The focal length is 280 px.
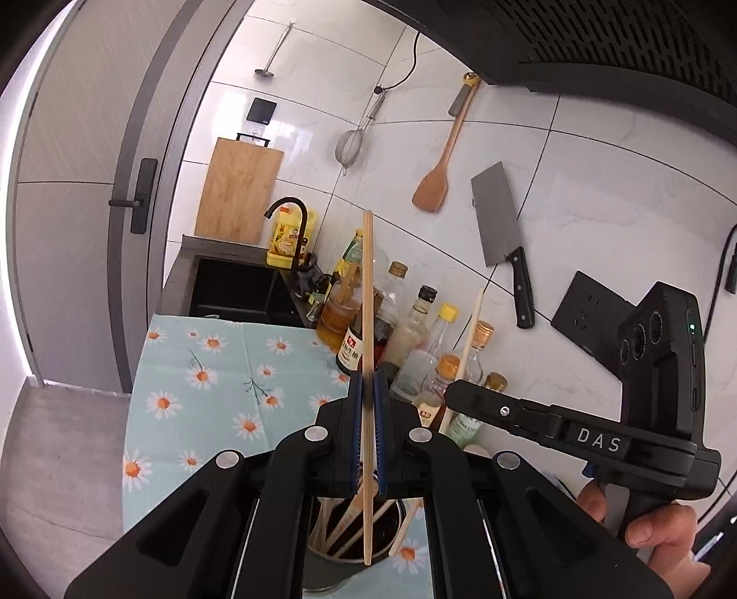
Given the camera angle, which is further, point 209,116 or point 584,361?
point 209,116

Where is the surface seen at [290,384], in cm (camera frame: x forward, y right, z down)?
(52.3, -15.3, 14.7)

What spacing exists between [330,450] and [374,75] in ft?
4.008

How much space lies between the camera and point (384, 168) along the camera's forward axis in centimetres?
76.9

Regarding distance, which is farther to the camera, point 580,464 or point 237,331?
point 237,331

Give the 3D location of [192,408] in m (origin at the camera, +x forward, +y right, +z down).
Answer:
(0.368, -0.282, 0.158)

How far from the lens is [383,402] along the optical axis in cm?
9.7

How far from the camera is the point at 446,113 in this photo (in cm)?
56.2

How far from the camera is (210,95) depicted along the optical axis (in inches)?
25.72

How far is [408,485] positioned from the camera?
0.216 feet

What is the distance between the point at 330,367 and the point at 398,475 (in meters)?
0.564

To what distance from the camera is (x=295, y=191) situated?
0.991 meters

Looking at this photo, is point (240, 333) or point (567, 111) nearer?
point (567, 111)

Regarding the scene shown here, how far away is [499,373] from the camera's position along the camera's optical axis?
42.2 centimetres

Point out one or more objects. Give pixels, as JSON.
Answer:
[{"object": "holder", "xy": [323, 566]}]

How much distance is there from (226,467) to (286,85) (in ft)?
3.631

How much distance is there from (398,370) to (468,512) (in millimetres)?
494

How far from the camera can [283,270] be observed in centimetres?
102.0
